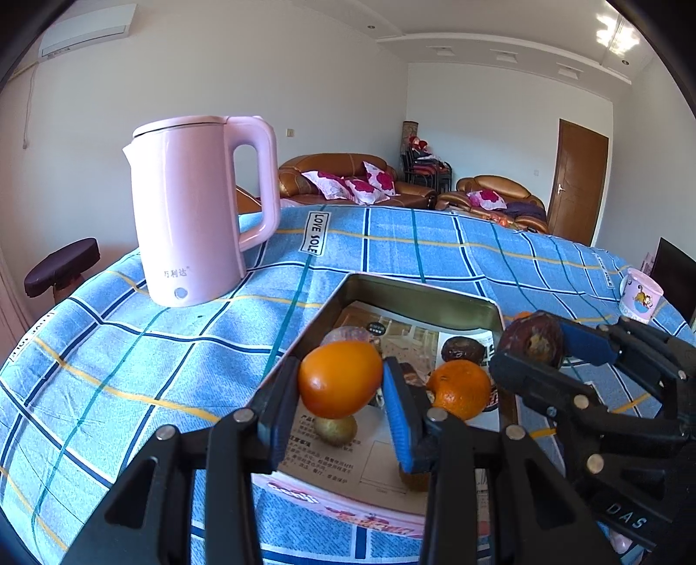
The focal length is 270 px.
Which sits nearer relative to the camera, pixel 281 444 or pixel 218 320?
pixel 281 444

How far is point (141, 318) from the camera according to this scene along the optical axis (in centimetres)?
24.4

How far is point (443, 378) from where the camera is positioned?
162 millimetres

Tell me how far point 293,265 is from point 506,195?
378.1cm

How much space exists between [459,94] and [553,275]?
441.2 cm

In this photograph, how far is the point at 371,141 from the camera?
3287mm

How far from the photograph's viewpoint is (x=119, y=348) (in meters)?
0.199

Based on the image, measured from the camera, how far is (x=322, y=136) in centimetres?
265.7

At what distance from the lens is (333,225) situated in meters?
0.405

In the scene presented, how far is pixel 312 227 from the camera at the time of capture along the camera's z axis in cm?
40.4

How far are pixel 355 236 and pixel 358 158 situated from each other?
2.990m

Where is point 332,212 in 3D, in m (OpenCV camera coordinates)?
(-0.012, -0.141, 0.425)

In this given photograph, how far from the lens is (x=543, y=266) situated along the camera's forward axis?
375 mm

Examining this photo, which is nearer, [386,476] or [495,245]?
[386,476]

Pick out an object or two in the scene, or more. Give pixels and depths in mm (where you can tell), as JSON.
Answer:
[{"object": "pink cup", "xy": [640, 294]}, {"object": "blue checked tablecloth", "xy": [131, 370], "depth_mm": 182}, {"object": "small dark fruit", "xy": [463, 349], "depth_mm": 195}, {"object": "pink tin tray", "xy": [418, 296], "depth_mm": 250}, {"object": "pink electric kettle", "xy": [196, 209], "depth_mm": 248}, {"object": "small greenish fruit", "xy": [336, 428], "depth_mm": 143}]

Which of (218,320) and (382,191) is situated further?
(382,191)

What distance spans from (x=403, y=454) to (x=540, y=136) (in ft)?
14.983

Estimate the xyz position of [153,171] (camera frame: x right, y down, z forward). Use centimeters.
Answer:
(-19.7, -13.3, 20.6)
